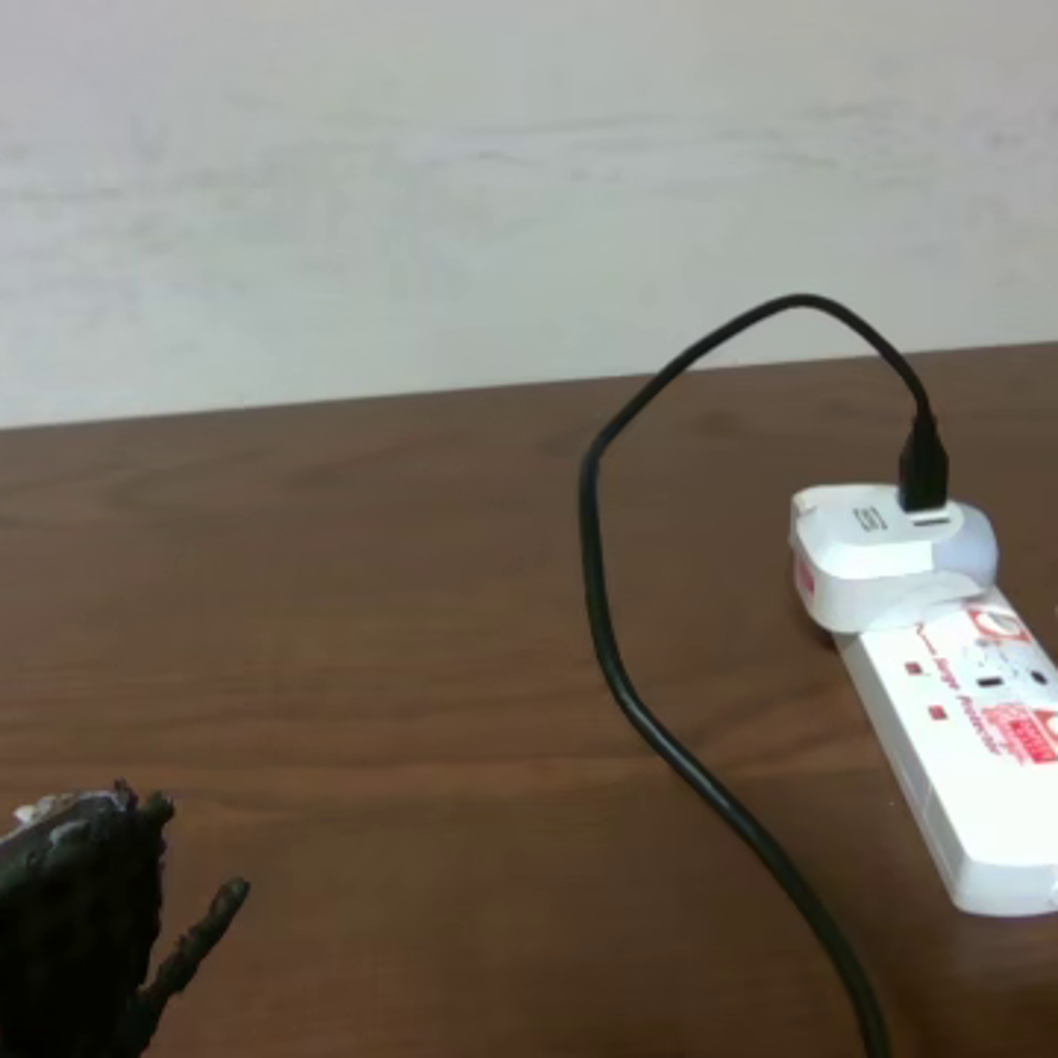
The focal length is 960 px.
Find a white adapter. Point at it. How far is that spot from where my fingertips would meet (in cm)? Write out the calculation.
Where the fingertips would meet: at (609, 874), depth ≈ 9.5 cm
White adapter: at (891, 562), depth ≈ 34.0 cm
Ahead = object depth - fingertip depth = 34.0 - 9.5 = 24.5 cm
Right of the fingertips ≈ 10.0 cm
Down from the fingertips ≈ -2.1 cm
Total distance = √(ahead² + right² + down²) = √(24.5² + 10.0² + (-2.1)²) = 26.5 cm
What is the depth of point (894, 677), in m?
0.329
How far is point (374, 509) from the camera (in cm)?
49.9
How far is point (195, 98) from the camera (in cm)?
52.2
